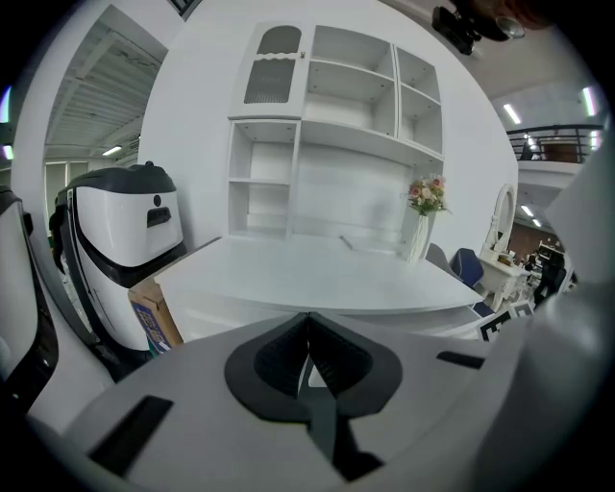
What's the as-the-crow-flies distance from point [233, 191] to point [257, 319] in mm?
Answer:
about 542 mm
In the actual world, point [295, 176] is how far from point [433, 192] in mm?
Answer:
about 535 mm
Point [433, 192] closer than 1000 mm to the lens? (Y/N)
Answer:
Y
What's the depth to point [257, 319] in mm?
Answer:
about 279 mm
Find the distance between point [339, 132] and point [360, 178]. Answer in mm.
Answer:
about 309 mm
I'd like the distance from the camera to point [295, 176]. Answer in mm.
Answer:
about 535 mm
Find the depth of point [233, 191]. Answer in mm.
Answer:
about 586 mm
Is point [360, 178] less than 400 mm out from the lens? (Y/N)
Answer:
N
